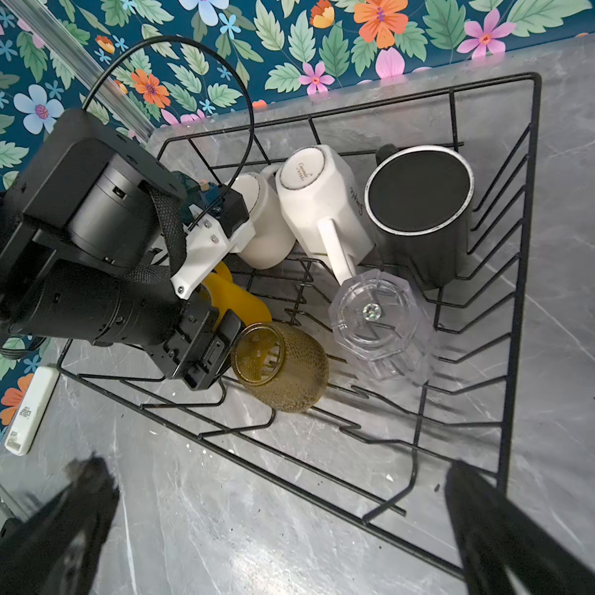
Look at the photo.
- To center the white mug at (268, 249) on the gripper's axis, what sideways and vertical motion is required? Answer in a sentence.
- You'd move 0.004 m left and 0.052 m down.
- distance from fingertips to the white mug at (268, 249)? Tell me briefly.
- Looks like 0.314 m.
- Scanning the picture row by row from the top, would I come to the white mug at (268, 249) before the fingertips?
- Yes.
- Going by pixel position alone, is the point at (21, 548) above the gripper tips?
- No.
